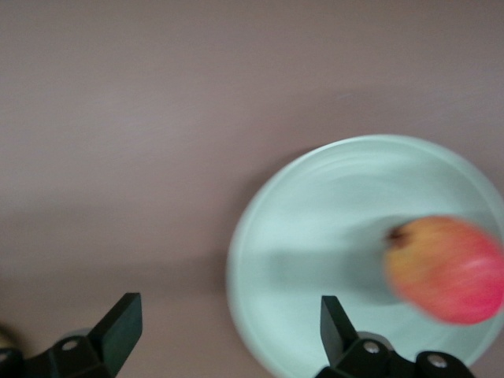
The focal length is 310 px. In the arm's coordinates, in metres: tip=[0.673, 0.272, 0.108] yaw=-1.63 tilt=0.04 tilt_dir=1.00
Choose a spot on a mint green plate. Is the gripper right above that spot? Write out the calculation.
Mint green plate: at (315, 236)
Where the gripper would land: (244, 251)
Offset right in the picture ≈ 0.062 m
Offset up in the picture ≈ 0.009 m
Picture right, in the arm's axes = (cos(yaw), sin(yaw)) = (cos(-1.63), sin(-1.63)) = (-0.059, -0.998)
Picture up, in the arm's axes = (-sin(yaw), cos(yaw)) = (0.998, -0.059)
Move = offset right × picture right + offset up × picture up = 0.062 × (-0.059, -0.998) + 0.009 × (0.998, -0.059) = (0.005, -0.062) m
Target = tip + move = (0.673, 0.272) + (0.005, -0.062) = (0.678, 0.210) m
Length of the move = √(0.005² + (-0.062)²) = 0.062 m
Lined up (within 0.02 m)? 0.062 ≥ 0.02, so no
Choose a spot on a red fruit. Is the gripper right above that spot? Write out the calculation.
Red fruit: at (442, 269)
Where the gripper would land: (244, 251)
Offset right in the picture ≈ 0.135 m
Offset up in the picture ≈ 0.002 m
Picture right, in the arm's axes = (cos(yaw), sin(yaw)) = (cos(-1.63), sin(-1.63)) = (-0.059, -0.998)
Picture up, in the arm's axes = (-sin(yaw), cos(yaw)) = (0.998, -0.059)
Move = offset right × picture right + offset up × picture up = 0.135 × (-0.059, -0.998) + 0.002 × (0.998, -0.059) = (-0.006, -0.135) m
Target = tip + move = (0.673, 0.272) + (-0.006, -0.135) = (0.667, 0.137) m
Length of the move = √((-0.006)² + (-0.135)²) = 0.135 m
Lined up (within 0.02 m)? 0.135 ≥ 0.02, so no
